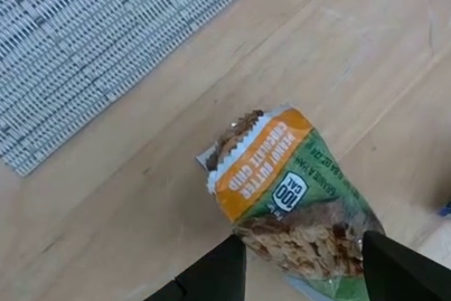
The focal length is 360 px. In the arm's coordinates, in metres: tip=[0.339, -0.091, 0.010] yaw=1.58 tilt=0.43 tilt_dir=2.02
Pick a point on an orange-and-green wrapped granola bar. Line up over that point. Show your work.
Orange-and-green wrapped granola bar: at (282, 194)
Going straight down, the gripper lands at: (301, 243)
Error right in the image ≈ -0.008 m
Error up in the image ≈ 0.016 m
Image right, in the arm's axes = (cos(yaw), sin(yaw)) = (cos(1.58), sin(1.58)) = (-0.009, 1.000)
Image up, in the arm's axes = (-sin(yaw), cos(yaw)) = (-1.000, -0.009)
Move = error right × image right + error up × image up = -0.008 × (-0.009, 1.000) + 0.016 × (-1.000, -0.009) = (-0.016, -0.008) m
Target = tip + move = (0.339, -0.091) + (-0.016, -0.008) = (0.323, -0.099) m
Distance to move = √((-0.016)² + (-0.008)²) = 0.018 m
Lined up already (within 0.02 m)? 0.018 < 0.02, so yes
